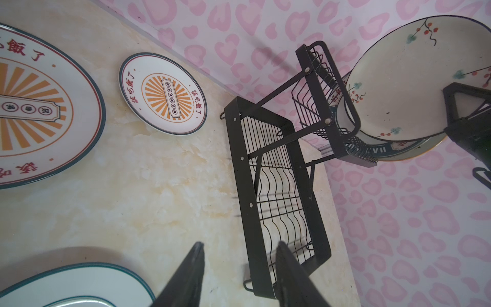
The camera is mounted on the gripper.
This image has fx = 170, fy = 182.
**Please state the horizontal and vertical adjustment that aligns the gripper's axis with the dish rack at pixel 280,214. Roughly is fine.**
Right: 12 cm, then down: 27 cm.

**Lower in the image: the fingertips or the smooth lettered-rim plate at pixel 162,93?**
The fingertips.

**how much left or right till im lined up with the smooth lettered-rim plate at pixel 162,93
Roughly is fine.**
Left: 16 cm.

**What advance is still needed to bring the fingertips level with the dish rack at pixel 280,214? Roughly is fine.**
29 cm.

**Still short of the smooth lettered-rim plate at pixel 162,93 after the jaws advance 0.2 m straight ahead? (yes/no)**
Yes.

